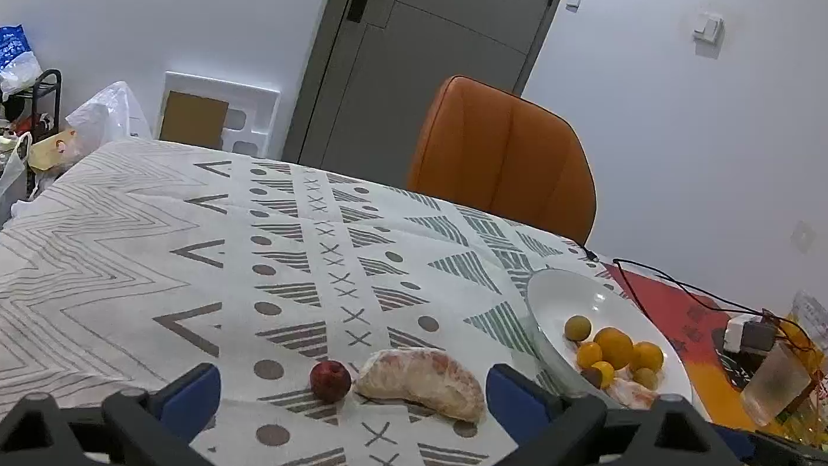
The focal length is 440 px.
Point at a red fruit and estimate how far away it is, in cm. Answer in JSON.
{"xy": [331, 381], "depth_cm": 24.9}
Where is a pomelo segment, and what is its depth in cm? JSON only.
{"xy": [422, 385], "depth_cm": 27.4}
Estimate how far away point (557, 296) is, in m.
0.412
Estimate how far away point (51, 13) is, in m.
1.204
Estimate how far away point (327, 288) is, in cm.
33.7
